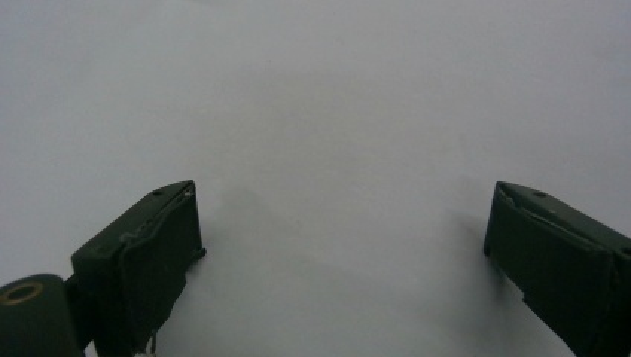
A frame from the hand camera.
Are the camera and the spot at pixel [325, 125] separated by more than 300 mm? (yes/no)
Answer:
No
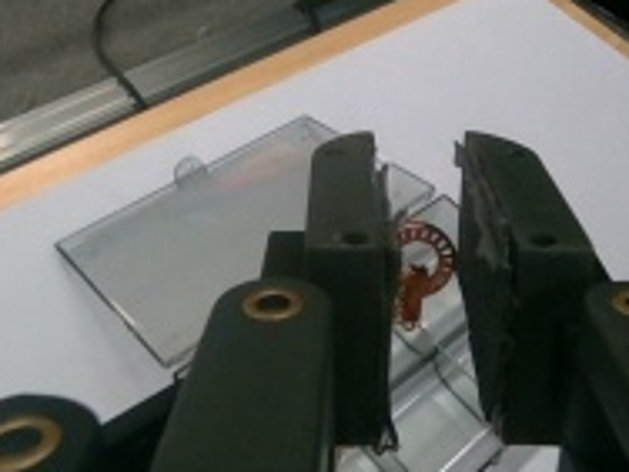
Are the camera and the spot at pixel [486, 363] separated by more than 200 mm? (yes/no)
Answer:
No
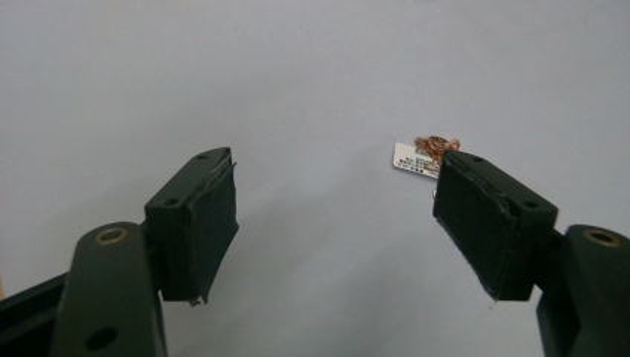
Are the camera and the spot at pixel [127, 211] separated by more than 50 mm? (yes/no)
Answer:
Yes
